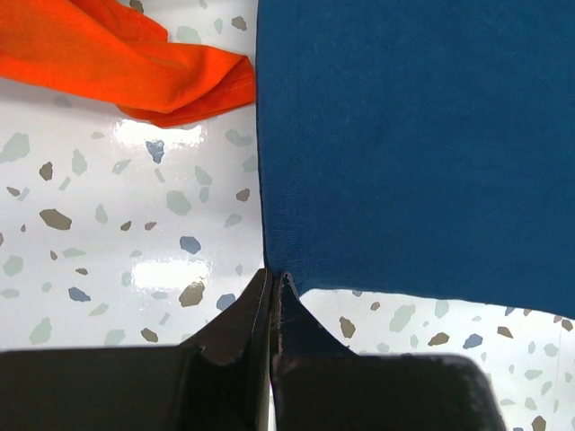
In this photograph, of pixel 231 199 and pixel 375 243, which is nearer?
pixel 375 243

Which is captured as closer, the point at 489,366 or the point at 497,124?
the point at 497,124

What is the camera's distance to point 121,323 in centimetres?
25.5

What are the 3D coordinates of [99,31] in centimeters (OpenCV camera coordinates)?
(-8.9, -8.6, 15.9)

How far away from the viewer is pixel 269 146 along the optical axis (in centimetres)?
20.5

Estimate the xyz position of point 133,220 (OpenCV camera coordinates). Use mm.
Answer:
(-113, 1, 247)

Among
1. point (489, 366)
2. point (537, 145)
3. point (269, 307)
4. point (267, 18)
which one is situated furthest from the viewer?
point (489, 366)

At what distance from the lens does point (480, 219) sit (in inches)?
9.74

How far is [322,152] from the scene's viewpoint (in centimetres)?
21.3

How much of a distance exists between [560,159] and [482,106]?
84 millimetres

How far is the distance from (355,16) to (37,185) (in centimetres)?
23.9

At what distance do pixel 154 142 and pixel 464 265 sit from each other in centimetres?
23.7

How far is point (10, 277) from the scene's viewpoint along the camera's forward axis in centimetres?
24.0

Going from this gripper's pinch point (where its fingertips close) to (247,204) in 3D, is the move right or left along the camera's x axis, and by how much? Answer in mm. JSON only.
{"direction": "left", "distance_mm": 25}

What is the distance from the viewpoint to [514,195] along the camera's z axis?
0.253 metres

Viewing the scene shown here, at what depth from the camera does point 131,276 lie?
0.252 meters

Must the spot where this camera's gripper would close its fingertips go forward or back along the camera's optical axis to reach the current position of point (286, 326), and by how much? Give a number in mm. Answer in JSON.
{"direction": "back", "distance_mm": 63}

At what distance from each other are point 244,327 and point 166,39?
0.713ft

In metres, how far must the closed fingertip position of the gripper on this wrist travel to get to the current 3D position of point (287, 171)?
0.081

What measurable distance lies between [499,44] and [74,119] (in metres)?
0.305

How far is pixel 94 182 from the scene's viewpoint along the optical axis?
24.1cm

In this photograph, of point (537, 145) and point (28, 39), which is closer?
point (28, 39)

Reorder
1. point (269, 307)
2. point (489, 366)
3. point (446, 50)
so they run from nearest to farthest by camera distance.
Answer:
point (269, 307), point (446, 50), point (489, 366)

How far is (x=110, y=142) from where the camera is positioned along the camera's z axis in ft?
0.784

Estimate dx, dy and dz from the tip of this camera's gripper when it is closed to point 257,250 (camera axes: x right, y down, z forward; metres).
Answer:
(-0.019, -0.001, 0.114)

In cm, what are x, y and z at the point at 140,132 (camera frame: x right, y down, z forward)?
(-10.6, -5.9, 24.1)

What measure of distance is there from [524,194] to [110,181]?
0.978 ft
